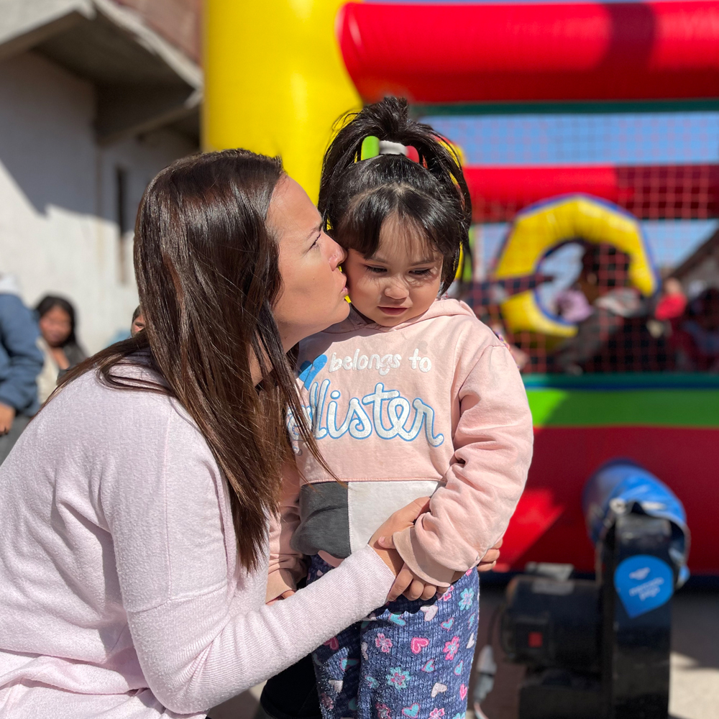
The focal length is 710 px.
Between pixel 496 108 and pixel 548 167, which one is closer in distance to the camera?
pixel 496 108

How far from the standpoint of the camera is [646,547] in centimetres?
224

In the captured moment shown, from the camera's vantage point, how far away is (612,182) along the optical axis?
15.6 feet

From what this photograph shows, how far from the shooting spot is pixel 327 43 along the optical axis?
296 centimetres

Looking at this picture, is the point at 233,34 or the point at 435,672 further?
the point at 233,34

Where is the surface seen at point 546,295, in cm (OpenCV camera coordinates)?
(163, -56, 623)

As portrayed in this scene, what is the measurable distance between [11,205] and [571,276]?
6.38m

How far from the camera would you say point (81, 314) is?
9.51 m

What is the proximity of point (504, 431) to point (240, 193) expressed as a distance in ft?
1.97

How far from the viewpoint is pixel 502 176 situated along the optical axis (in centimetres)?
502

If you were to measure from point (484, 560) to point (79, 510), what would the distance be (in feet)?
2.46

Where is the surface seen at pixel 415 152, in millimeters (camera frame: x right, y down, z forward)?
(126, -464, 1598)

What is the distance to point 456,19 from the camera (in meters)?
2.97

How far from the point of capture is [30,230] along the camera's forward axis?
337 inches

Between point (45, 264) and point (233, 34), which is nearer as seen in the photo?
point (233, 34)

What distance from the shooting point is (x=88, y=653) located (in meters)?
1.10

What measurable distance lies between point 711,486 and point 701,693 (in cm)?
99

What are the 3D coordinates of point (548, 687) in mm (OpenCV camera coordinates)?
(621, 1077, 2342)

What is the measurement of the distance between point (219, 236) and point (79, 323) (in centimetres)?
912

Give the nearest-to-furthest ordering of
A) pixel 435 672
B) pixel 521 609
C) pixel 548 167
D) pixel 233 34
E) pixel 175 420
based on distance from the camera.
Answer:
pixel 175 420
pixel 435 672
pixel 521 609
pixel 233 34
pixel 548 167

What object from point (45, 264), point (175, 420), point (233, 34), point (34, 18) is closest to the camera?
point (175, 420)

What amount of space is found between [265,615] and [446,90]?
8.66 ft

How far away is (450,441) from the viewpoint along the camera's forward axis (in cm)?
133
